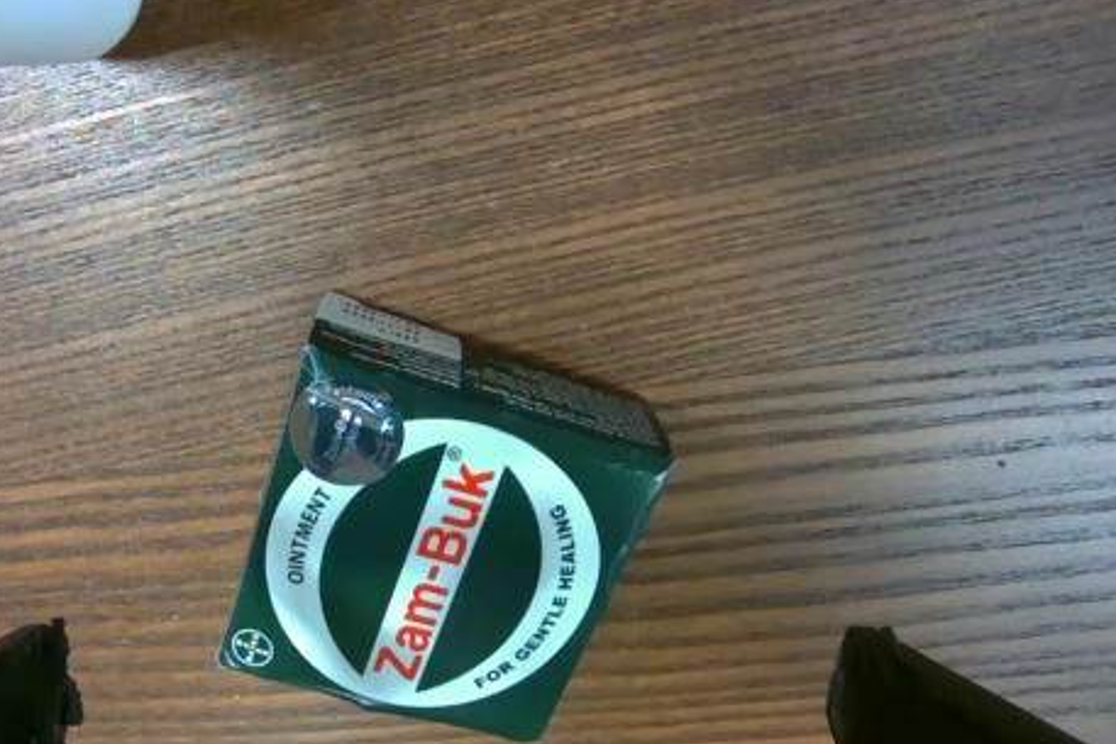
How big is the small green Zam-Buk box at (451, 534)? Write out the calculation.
Physical size ≈ 6.5 cm
Endpoints: (400, 713), (502, 357)
Apparent size = sqrt((502 - 400)^2 + (713 - 357)^2) = 370 px
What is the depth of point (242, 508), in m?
0.155
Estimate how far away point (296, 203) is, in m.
0.133
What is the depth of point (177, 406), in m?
0.147
